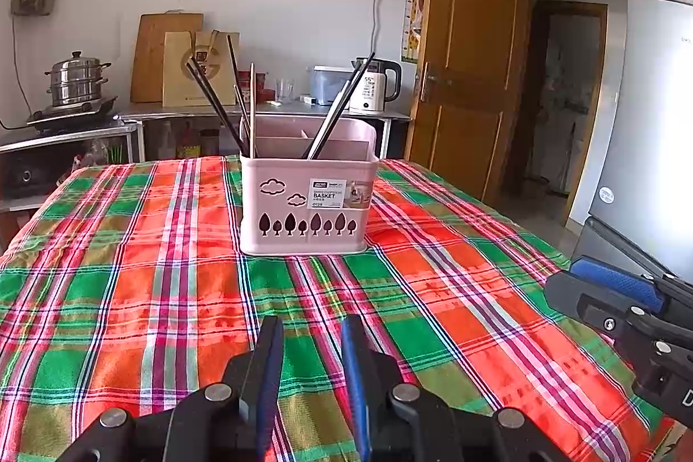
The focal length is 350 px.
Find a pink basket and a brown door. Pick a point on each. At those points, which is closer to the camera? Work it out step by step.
Pink basket: pixel (308, 208), depth ≈ 36.9 cm
Brown door: pixel (472, 50), depth ≈ 137.9 cm
Comparison: 36.9 < 137.9
Answer: pink basket
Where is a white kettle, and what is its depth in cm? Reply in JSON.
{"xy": [373, 86], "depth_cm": 129.7}
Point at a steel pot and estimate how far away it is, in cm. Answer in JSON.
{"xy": [77, 81], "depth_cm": 103.5}
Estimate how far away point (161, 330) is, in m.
0.259
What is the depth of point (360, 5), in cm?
151.9
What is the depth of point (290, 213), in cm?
36.9
